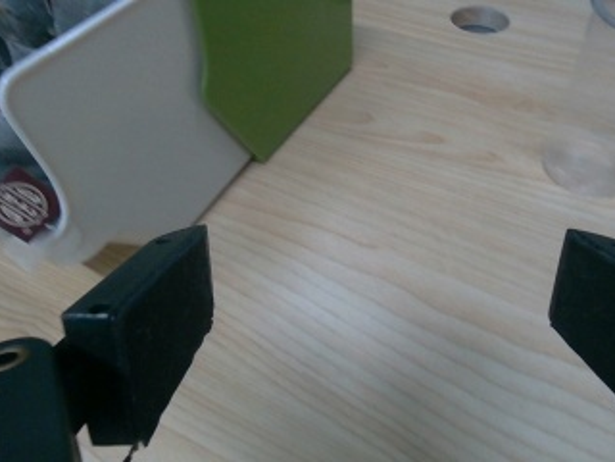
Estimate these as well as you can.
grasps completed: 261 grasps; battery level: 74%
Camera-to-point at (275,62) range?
Looking through the camera, the point at (275,62) is about 230 mm away.
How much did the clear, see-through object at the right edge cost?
The photo doesn't show what it cost, so I can't tell.
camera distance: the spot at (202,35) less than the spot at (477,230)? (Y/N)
Y
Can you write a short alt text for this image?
Two dark gripper fingers reach over a pale wood-grain surface, with white and green panels at the upper left and a clear object at the right.
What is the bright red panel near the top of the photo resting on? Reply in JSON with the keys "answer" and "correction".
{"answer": "a light wood-grain surface", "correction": "the panel is green, not bright red"}
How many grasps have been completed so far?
261 grasps
